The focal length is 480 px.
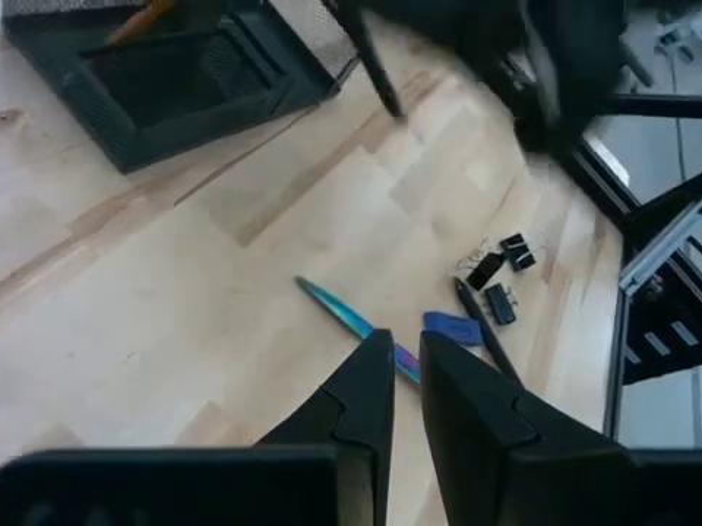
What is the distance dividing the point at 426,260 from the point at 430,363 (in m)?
0.286

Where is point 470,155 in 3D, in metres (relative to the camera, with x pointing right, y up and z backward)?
(0.123, 0.110, -0.483)

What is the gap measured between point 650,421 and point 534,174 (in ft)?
6.614

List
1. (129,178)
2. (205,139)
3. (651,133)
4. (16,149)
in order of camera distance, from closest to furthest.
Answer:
1. (16,149)
2. (129,178)
3. (205,139)
4. (651,133)

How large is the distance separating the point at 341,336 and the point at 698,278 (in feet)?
1.921

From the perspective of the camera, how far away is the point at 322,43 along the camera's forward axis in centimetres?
39.3

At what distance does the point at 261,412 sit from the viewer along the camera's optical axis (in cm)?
24.5

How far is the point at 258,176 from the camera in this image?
1.035 ft

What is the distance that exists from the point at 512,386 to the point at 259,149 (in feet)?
0.930

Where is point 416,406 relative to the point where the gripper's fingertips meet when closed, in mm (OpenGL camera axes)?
(28, -72, -191)

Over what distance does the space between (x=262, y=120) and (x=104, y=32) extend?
10.6 centimetres

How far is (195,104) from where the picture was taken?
12.07 inches

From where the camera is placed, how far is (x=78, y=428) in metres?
0.200

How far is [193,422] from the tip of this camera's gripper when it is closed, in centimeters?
15.6

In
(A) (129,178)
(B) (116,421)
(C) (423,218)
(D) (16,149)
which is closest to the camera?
(B) (116,421)

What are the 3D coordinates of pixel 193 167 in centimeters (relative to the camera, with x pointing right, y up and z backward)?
(-9.5, 5.8, -29.1)

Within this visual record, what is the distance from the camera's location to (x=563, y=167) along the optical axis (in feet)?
1.968

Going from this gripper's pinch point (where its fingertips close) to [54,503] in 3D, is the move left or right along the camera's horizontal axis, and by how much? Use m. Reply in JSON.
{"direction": "left", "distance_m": 0.036}

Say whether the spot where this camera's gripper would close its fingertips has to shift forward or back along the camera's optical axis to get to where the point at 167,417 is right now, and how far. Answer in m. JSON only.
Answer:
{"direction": "forward", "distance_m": 0.111}

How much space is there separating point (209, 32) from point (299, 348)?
0.219 m

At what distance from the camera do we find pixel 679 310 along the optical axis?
0.625 metres

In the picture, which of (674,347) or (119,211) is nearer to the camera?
(119,211)

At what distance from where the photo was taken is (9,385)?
19.4 centimetres

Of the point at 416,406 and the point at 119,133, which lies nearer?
the point at 119,133

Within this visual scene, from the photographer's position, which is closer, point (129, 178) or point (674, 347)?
point (129, 178)

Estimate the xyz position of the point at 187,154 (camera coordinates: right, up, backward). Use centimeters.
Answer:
(-10.0, 6.7, -29.3)

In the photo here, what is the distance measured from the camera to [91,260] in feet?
0.766
